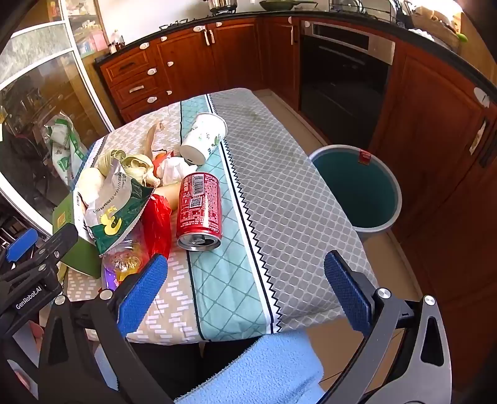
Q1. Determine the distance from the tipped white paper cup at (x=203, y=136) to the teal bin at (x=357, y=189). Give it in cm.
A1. 41.1 cm

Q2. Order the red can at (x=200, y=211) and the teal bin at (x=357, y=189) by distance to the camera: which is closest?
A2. the red can

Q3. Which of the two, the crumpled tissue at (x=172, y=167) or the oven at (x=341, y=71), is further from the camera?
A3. the oven

